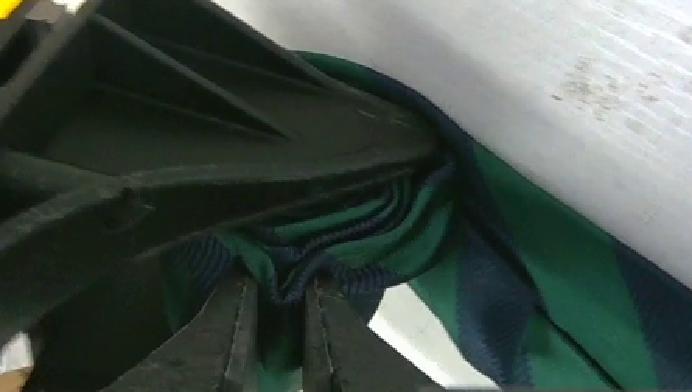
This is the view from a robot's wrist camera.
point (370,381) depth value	8.4 cm
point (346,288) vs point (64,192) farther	point (346,288)
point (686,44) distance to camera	11.4 cm
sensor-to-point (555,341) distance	15.5 cm
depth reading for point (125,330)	15.8 cm
